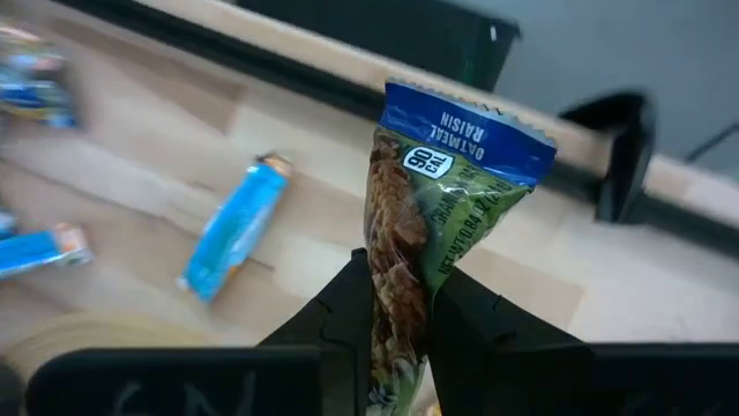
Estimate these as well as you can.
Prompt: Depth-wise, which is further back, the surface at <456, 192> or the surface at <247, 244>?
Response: the surface at <247, 244>

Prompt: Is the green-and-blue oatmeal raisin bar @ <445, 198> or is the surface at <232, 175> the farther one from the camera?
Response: the surface at <232, 175>

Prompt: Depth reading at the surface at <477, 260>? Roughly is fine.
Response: 10 inches

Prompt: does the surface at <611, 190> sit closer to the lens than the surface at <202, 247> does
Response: yes

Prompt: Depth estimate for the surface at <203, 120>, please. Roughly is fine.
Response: 11 inches

